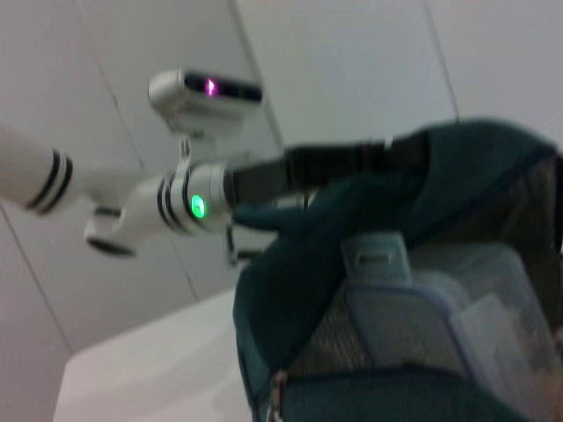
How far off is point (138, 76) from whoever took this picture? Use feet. Roughly 4.6 ft from the viewpoint.
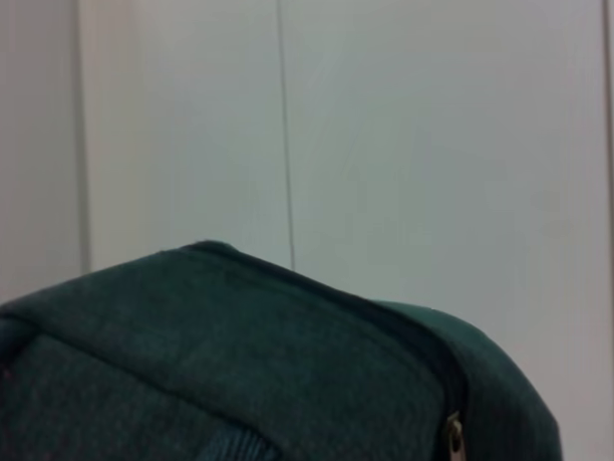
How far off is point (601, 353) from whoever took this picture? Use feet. Roughly 1.5 ft from the viewpoint.
